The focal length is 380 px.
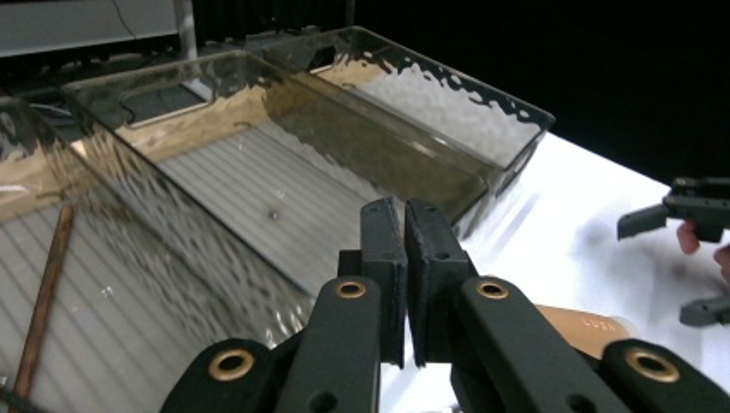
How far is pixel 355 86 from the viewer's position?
0.50m

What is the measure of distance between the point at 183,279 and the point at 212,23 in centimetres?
220.3

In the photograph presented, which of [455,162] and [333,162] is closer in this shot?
[455,162]

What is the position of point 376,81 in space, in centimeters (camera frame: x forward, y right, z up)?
(47.9, 1.4, 16.0)

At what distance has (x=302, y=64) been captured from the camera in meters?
0.42

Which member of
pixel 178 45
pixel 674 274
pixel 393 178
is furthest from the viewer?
pixel 178 45

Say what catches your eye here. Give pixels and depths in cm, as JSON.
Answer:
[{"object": "thin brown stick", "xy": [42, 291], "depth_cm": 21.4}]

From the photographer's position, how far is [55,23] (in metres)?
1.29

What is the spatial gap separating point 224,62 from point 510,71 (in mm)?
866

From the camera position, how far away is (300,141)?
1.196ft

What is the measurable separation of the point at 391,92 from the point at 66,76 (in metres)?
1.74

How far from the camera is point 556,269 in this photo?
0.32 m

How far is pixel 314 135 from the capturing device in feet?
1.14

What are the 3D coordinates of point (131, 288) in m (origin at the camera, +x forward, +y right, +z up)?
(0.231, -0.145, -0.051)

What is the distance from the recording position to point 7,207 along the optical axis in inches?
9.90

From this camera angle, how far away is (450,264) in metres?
0.08

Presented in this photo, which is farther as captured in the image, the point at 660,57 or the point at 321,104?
the point at 660,57

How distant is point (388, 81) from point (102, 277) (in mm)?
366
